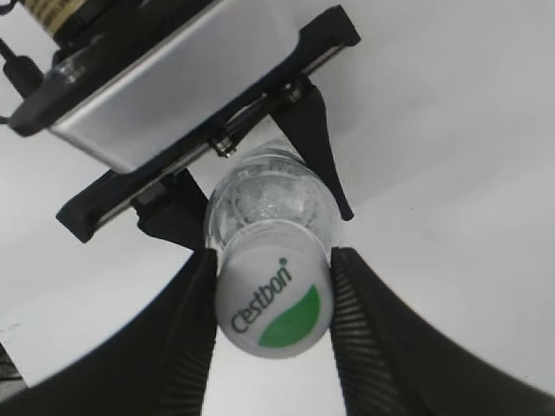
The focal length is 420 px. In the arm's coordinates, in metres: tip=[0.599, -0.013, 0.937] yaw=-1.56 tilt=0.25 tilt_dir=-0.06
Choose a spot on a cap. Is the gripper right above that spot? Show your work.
Cap: at (276, 298)
Where the gripper would land: (275, 281)
Error right in the image: about 0.000 m
Error up in the image: about 0.002 m
Image right, in the arm's axes = (cos(yaw), sin(yaw)) = (cos(-1.56), sin(-1.56)) = (0.011, -1.000)
Image up, in the arm's axes = (-sin(yaw), cos(yaw)) = (1.000, 0.011)
Move = error right * image right + error up * image up = 0.000 * (0.011, -1.000) + 0.002 * (1.000, 0.011) = (0.002, 0.000) m
Target = tip + move = (0.599, -0.013) + (0.002, 0.000) = (0.601, -0.013) m
Length of the move = sqrt(0.002^2 + 0.000^2) = 0.002 m
Lined up (within 0.02 m)? 0.002 < 0.02, so yes
